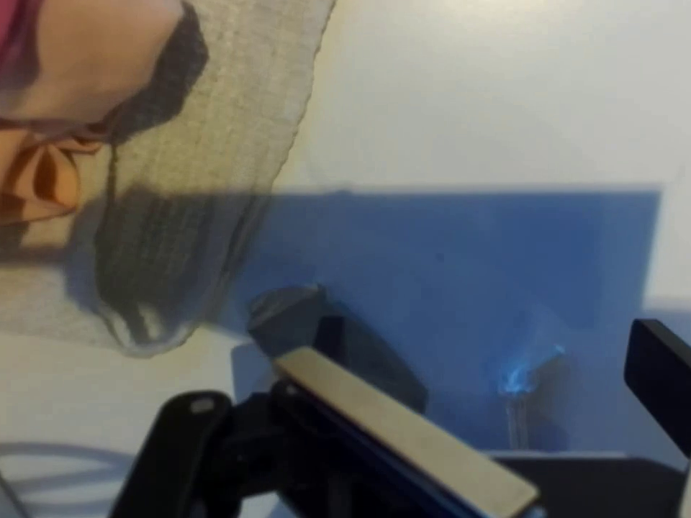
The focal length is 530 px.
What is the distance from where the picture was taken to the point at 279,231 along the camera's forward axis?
0.565ft

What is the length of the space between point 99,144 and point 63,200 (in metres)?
0.021

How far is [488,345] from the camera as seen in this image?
0.572ft

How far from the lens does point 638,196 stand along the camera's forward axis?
0.152m

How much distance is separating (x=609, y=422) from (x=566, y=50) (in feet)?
0.407

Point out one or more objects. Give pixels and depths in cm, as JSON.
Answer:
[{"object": "tape", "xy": [520, 381], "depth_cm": 17.7}]

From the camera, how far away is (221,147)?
0.162 meters

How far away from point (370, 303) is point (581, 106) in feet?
0.289

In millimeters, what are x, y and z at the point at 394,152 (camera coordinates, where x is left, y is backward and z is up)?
(-15, -158, 32)

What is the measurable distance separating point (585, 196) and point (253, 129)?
0.332 feet

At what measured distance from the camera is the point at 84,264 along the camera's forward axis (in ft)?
0.526

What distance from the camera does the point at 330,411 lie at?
0.097 metres

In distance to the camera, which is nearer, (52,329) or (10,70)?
(10,70)

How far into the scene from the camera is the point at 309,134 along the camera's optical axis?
16.1 cm

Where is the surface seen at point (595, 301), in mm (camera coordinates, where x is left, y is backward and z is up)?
(-81, -164, -14)

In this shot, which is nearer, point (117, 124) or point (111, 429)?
point (117, 124)

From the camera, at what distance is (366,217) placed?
166 millimetres
